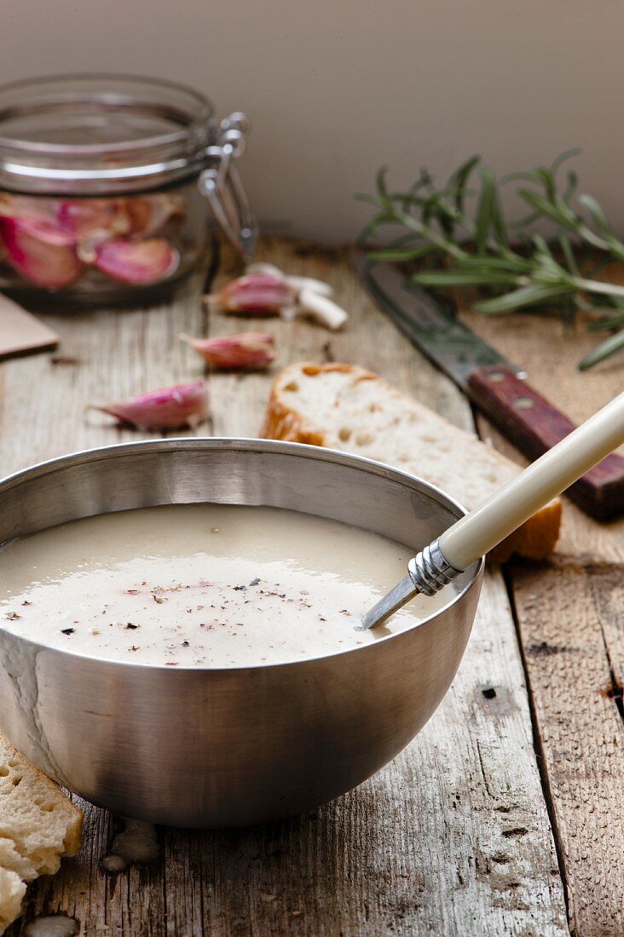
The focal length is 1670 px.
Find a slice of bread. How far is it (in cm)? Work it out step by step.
Location: (398, 441)
Opposite edges: (277, 376), (558, 525)
Apparent size = sqrt((558 - 277)^2 + (525 - 376)^2) = 318 px
Physical size: about 11.1 cm
Depth = focal length * physical size / apparent size = 1670 * 11.1 / 318 = 58.3 cm
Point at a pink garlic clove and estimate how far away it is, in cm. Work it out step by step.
Location: (164, 408)
Opposite edges: (93, 409), (208, 402)
Apparent size = sqrt((208 - 93)^2 + (409 - 402)^2) = 115 px
Physical size: about 4.2 cm
Depth = focal length * physical size / apparent size = 1670 * 4.2 / 115 = 61.0 cm
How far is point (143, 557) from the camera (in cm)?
44.5
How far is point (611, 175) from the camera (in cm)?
78.5
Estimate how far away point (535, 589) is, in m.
0.53
